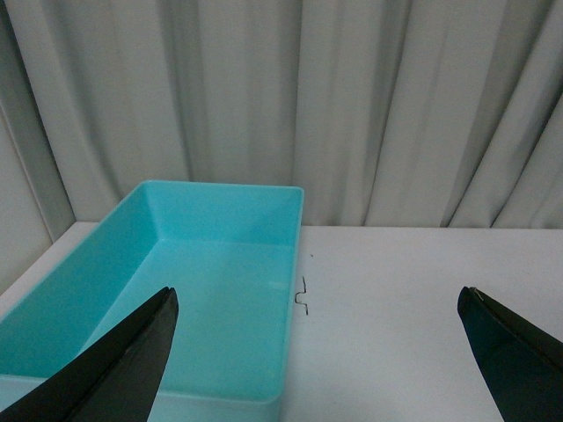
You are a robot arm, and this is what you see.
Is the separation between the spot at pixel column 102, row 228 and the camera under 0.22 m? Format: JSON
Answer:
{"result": false}
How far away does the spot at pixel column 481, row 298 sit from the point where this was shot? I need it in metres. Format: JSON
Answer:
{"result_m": 0.092}
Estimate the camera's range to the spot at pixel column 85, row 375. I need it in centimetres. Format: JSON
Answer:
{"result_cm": 6.5}
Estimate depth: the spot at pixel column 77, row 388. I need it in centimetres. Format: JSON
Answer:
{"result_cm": 6.2}
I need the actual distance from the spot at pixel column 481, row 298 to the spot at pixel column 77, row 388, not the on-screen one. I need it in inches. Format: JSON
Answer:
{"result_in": 3.7}
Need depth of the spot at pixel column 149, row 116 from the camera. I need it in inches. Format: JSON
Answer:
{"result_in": 19.2}
